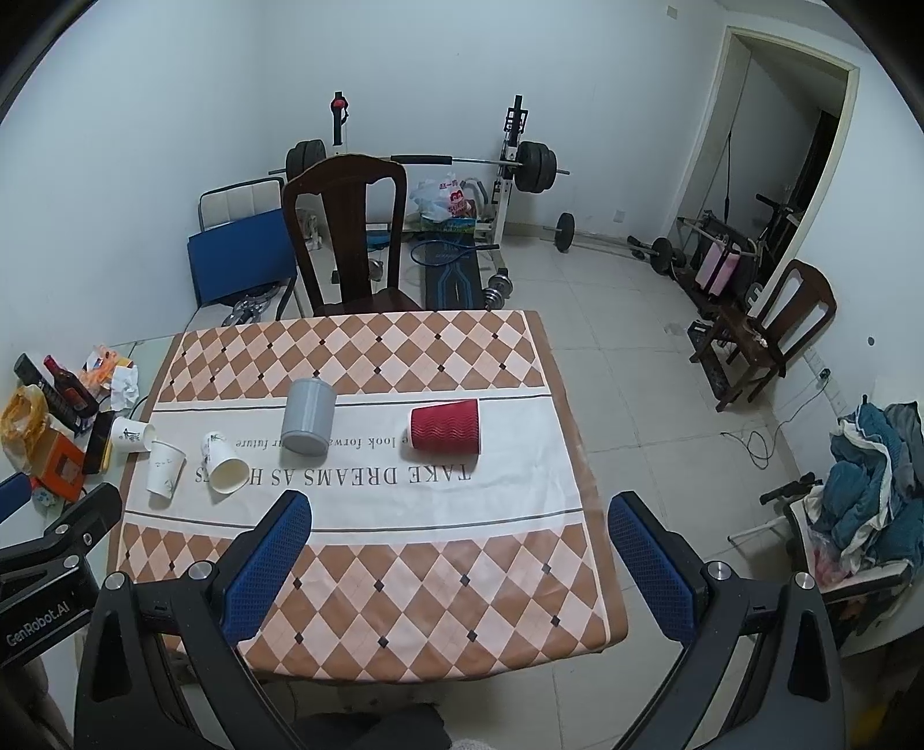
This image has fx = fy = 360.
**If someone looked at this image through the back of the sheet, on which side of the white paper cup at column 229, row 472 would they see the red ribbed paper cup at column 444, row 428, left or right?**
left

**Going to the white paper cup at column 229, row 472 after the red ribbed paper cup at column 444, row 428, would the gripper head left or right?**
left

